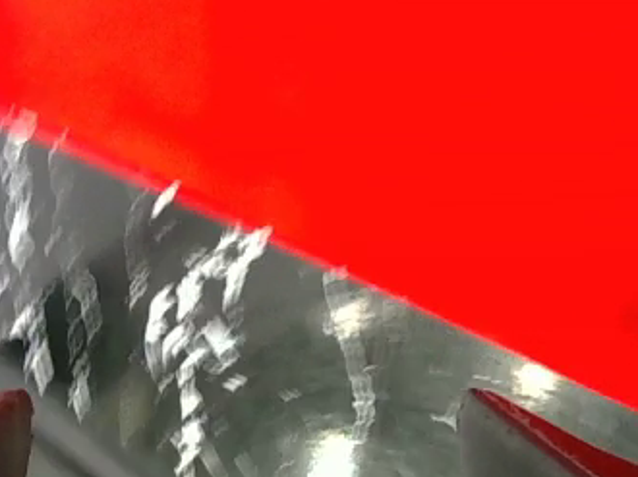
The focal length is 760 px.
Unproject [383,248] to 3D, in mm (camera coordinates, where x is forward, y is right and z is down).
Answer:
(208, 17, 3)

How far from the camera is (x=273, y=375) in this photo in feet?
0.82

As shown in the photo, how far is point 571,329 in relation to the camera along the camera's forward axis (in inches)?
7.00

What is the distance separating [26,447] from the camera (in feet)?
0.47

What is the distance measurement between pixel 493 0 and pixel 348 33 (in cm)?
4.0

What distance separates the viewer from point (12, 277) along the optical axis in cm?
36.3

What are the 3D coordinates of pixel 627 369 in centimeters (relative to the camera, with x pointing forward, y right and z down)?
(17.1, 6.8, 2.9)

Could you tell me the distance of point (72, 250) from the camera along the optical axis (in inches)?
12.60

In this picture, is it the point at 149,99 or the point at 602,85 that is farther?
the point at 149,99

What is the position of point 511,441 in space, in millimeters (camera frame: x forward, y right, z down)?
(122, 31, 33)

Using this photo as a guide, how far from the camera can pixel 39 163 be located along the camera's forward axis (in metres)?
0.32

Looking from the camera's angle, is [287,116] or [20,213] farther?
[20,213]

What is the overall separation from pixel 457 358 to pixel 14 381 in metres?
0.28

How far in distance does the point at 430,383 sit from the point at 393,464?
0.03 m

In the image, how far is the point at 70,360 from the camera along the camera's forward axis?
1.122 ft

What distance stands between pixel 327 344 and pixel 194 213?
68mm

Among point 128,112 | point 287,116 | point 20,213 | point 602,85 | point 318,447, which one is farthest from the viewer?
point 20,213

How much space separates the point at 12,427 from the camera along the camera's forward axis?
0.434 feet

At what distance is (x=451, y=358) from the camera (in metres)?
0.20

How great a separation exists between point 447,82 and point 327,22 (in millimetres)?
38

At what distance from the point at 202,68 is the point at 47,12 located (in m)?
0.09

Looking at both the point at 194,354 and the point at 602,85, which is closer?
the point at 602,85

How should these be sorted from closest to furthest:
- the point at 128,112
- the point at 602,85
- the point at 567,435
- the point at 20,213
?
the point at 567,435 < the point at 602,85 < the point at 128,112 < the point at 20,213
